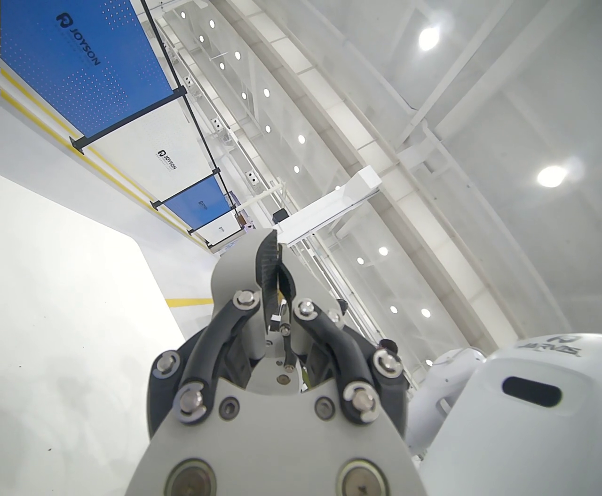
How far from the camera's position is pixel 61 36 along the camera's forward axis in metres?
1.24

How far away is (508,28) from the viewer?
2.02 m

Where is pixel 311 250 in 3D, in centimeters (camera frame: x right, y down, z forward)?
(88.7, -1.6, 756.9)

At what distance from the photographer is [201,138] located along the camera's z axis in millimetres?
2792

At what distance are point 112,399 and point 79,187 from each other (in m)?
2.05

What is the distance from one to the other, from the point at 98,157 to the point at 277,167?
5.72 m

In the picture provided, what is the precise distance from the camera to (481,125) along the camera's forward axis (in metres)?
2.92

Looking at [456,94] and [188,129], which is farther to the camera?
[456,94]

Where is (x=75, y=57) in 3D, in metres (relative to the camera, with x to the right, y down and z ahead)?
(-1.483, -1.375, 1.400)

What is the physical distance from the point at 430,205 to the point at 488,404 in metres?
5.20

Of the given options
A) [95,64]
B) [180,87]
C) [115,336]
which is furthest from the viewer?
[180,87]

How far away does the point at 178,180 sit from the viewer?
127.12 inches

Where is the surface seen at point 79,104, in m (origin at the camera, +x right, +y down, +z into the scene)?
(-1.686, -1.195, 1.689)

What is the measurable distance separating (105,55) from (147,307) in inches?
82.44

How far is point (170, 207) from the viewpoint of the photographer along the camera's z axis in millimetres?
3691

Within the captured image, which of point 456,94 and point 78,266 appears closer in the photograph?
point 78,266

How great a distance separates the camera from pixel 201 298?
3.12 meters

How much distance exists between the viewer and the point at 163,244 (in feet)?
9.45

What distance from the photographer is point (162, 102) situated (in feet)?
6.90

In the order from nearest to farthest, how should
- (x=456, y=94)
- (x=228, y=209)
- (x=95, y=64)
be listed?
(x=95, y=64), (x=456, y=94), (x=228, y=209)

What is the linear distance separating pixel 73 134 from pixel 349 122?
4.81m

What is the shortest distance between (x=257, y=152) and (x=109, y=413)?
7842 millimetres

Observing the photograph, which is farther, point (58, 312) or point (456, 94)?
point (456, 94)
